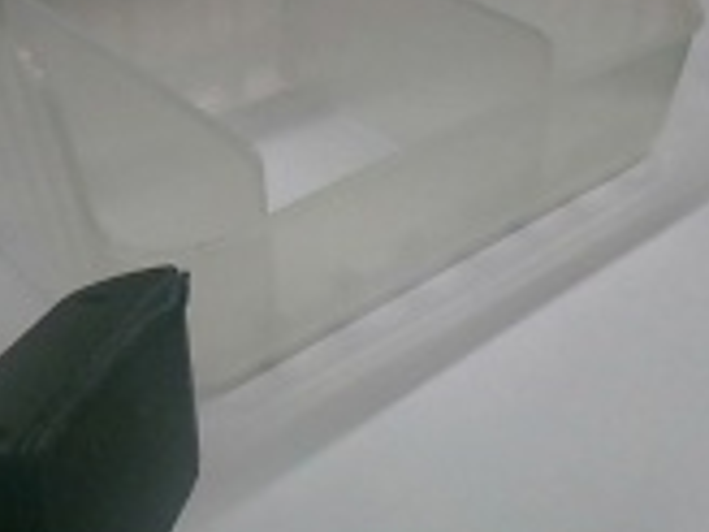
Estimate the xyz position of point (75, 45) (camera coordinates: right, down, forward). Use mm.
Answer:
(-75, -59, 270)

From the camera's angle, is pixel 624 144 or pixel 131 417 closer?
pixel 131 417

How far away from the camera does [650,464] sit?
22.3 centimetres

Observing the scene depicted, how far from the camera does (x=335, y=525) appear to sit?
210 mm

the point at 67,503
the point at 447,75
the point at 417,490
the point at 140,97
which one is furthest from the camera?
the point at 447,75

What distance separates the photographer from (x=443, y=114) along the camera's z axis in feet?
1.042

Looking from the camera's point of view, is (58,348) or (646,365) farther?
(646,365)

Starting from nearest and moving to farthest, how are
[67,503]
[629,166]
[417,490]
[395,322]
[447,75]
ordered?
[67,503] → [417,490] → [395,322] → [447,75] → [629,166]

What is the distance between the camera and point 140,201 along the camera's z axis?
25.8cm

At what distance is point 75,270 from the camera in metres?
0.240

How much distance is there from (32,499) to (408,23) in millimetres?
261

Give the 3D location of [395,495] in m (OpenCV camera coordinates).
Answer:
(0.010, 0.054, 0.217)

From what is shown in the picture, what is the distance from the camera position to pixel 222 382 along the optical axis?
24.4 centimetres

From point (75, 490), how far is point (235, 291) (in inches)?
5.79

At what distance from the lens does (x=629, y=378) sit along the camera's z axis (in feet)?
0.819

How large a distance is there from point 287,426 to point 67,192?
0.075m

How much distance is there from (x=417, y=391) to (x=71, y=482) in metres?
0.174

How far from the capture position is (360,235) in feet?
0.805

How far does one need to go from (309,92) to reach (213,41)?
0.042 m

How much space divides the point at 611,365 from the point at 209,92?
7.35 inches

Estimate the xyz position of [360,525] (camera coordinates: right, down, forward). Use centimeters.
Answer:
(0.2, 5.9, 21.0)

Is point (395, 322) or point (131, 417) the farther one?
point (395, 322)

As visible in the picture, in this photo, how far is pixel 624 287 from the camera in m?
0.282
